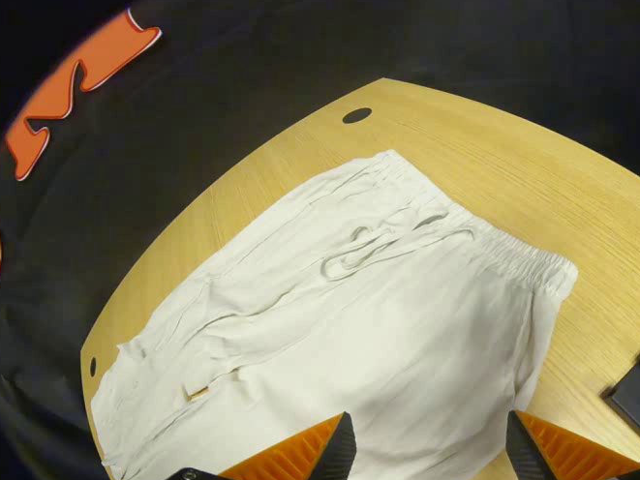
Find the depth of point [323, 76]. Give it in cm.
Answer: Maybe 52.7 cm.
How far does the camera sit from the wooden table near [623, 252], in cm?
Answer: That's 16.8 cm.
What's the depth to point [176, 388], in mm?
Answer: Approximately 311 mm.
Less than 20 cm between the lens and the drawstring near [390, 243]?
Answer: nope
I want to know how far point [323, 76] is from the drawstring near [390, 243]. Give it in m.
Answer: Straight line: 0.446 m.
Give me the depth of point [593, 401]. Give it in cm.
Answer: Point [593, 401] sits about 12.1 cm away.
